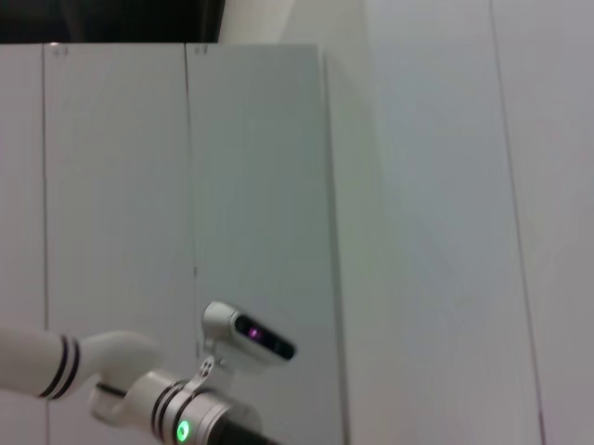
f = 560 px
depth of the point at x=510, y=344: 29.7 inches
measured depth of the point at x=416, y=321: 39.6 inches
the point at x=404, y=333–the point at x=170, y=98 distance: 33.9 inches
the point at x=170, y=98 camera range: 57.9 inches
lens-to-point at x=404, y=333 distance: 41.6 inches
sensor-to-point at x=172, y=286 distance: 55.7 inches
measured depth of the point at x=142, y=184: 56.5 inches
